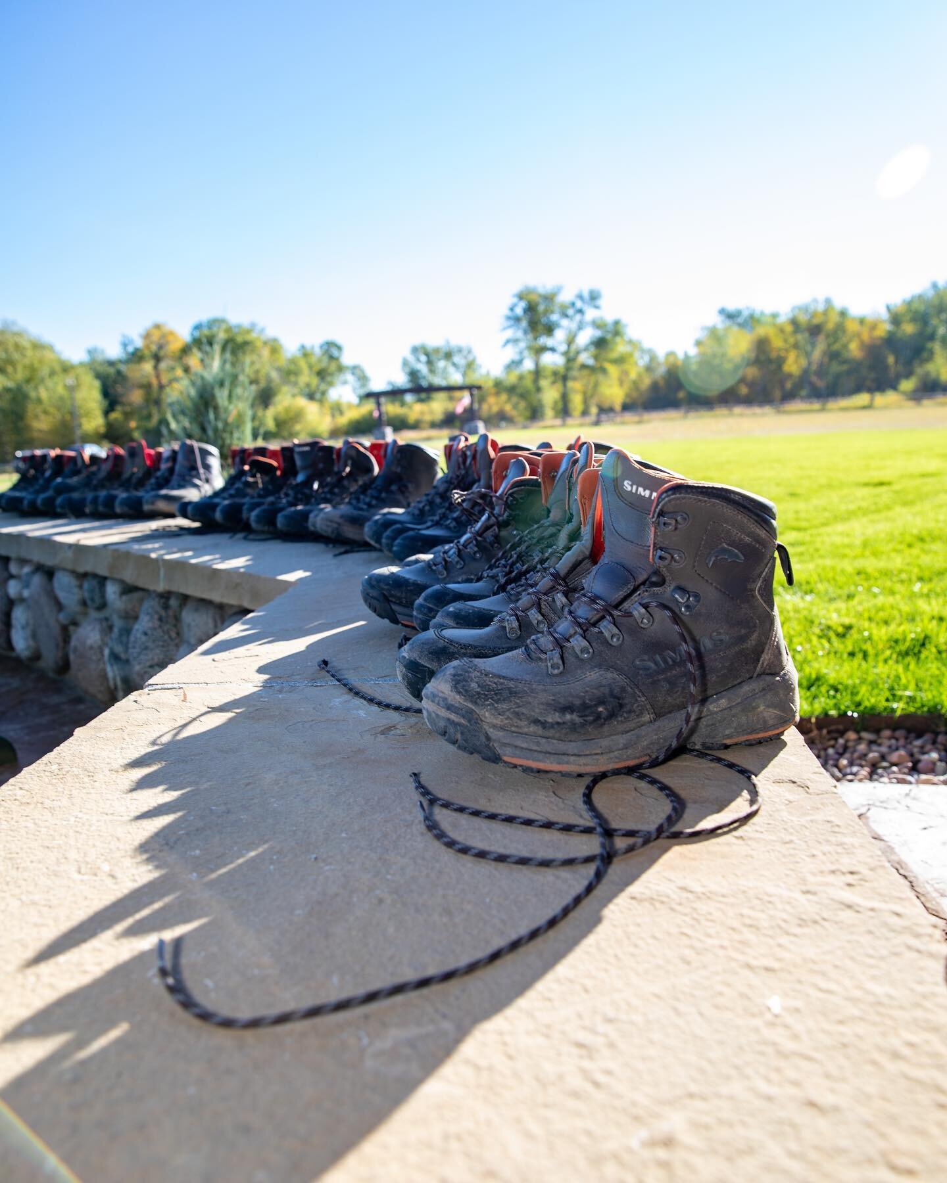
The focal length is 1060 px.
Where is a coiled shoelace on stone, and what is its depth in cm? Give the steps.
Position in the image: (498, 856)
Endpoints: (195, 1017), (721, 756)
Apparent span = √((721 − 195)² + (1017 − 756)²) = 587 px
Actual span ≈ 36.6 cm
Depth = focal length × actual span ÷ apparent span = 1060 × 36.6 ÷ 587 = 66.1 cm
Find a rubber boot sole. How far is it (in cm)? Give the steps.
Position in the image: (631, 746)
Endpoints: (436, 733), (798, 715)
Apparent span = √((798 − 436)² + (733 − 715)²) = 362 px
Actual span ≈ 27.5 cm
Depth = focal length × actual span ÷ apparent span = 1060 × 27.5 ÷ 362 = 80.5 cm
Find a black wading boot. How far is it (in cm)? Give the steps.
Position in the image: (639, 641)
Endpoints: (479, 755), (775, 542)
Apparent span = √((775 − 479)² + (755 − 542)²) = 365 px
Actual span ≈ 27.7 cm
Depth = focal length × actual span ÷ apparent span = 1060 × 27.7 ÷ 365 = 80.4 cm
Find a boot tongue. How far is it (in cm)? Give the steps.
Position in the image: (627, 516)
Endpoints: (609, 597), (627, 452)
Apparent span = √((627 − 609)² + (597 − 452)²) = 146 px
Actual span ≈ 11.7 cm
Depth = focal length × actual span ÷ apparent span = 1060 × 11.7 ÷ 146 = 84.9 cm
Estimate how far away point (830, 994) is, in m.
0.574
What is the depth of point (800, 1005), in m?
0.567
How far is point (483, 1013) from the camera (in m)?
0.567
